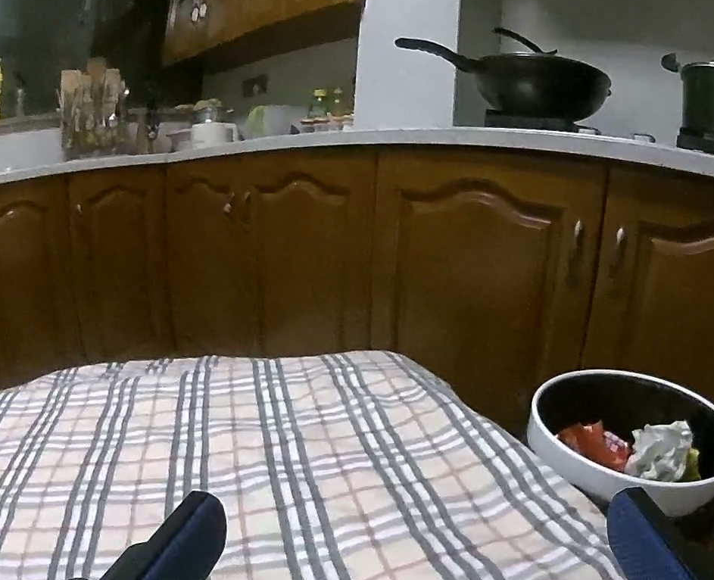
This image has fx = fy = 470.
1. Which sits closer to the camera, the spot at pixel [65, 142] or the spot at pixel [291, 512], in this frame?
The closer one is the spot at pixel [291, 512].
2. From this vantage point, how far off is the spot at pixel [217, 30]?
Maybe 166.2 cm.
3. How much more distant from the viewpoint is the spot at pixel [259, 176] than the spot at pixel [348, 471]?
Something like 85.2 cm.
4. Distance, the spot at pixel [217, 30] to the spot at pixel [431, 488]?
approx 194.1 cm
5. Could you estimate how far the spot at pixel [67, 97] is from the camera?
Its depth is about 149.1 cm.
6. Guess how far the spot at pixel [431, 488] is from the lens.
Estimated at 29.8 cm.
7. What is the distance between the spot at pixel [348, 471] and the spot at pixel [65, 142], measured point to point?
Straight line: 181.3 cm.
